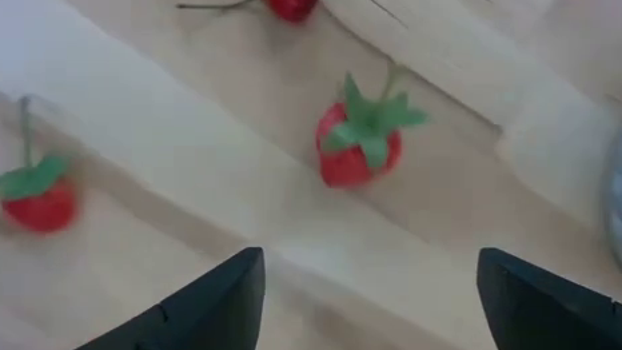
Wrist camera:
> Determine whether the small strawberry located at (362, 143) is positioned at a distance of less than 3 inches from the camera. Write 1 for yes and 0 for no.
0
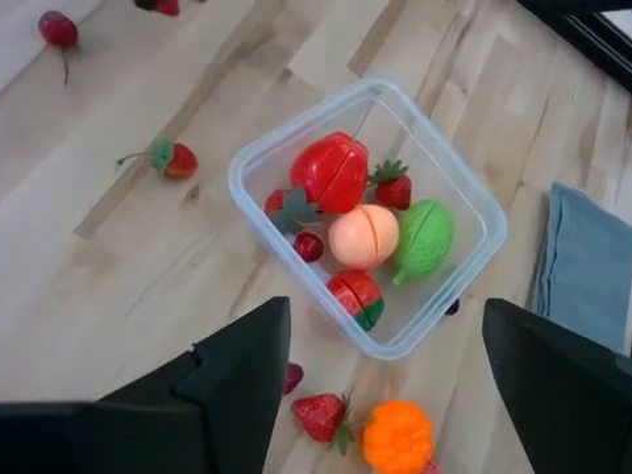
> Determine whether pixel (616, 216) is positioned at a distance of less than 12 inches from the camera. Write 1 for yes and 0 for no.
0
